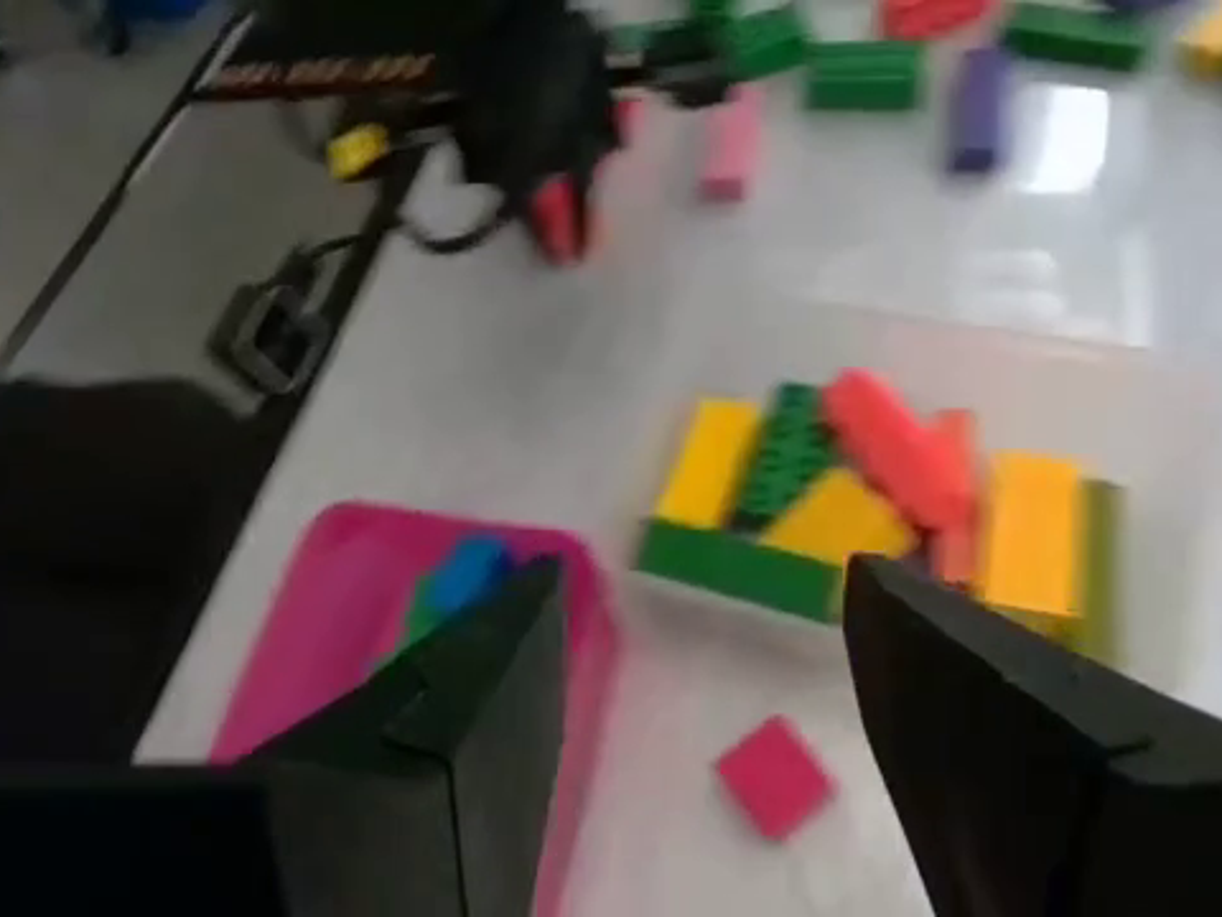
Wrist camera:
A gripper closing on the small red block seen at [780, 785] needs an opening of about 28 millimetres.
In this image, the depth of the purple block seen at [983, 67] is roughly 432 millimetres.
The estimated depth of the green block seen at [706, 559] from the camera is 296 millimetres.
The direct distance between the purple block seen at [983, 67] and the green block seen at [706, 559] works out to 319 millimetres.
